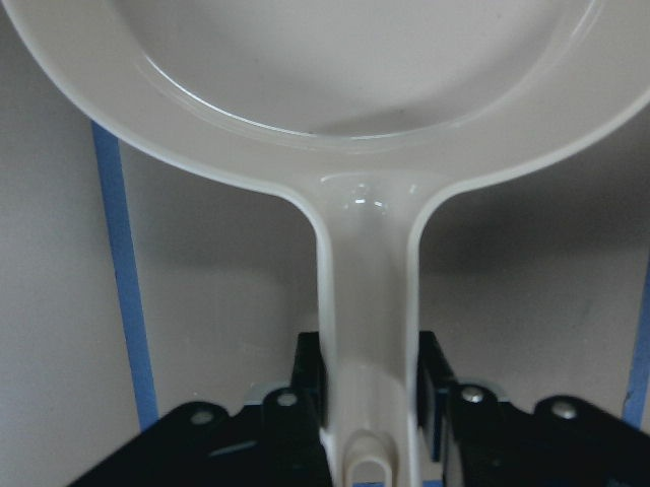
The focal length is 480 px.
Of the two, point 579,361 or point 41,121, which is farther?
point 579,361

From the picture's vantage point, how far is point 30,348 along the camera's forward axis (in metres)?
0.22

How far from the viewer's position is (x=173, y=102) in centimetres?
17.7

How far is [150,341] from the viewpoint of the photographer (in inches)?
8.73

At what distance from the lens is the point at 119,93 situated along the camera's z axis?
0.15 meters

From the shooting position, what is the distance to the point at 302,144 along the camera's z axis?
18.5 centimetres

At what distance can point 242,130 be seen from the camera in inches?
7.29

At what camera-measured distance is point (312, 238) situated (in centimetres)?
21.1

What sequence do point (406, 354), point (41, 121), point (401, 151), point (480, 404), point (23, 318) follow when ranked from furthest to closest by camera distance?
point (23, 318)
point (41, 121)
point (401, 151)
point (406, 354)
point (480, 404)

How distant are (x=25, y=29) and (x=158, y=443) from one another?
121mm

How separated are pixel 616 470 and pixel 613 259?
0.15 m

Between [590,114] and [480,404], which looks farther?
[590,114]

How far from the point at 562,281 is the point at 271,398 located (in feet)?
0.53

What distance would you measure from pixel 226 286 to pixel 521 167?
0.14 metres

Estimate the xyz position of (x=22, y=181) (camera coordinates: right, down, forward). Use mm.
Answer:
(-132, -26, 202)

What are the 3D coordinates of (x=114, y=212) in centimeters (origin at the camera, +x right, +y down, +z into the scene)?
(-9.5, -1.3, 20.6)

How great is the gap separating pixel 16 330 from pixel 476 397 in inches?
8.31

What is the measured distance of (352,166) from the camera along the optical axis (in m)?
0.16

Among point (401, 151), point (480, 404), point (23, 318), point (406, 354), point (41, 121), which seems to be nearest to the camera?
point (480, 404)

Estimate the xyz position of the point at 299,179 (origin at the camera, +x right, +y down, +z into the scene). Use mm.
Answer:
(-11, -20, 148)

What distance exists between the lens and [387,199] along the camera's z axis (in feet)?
0.49

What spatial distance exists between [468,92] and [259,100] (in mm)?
83

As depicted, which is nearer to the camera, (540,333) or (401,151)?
(401,151)
